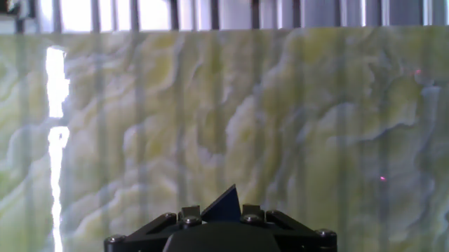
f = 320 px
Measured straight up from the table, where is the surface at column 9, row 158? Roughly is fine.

0 cm

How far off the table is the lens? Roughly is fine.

32 cm

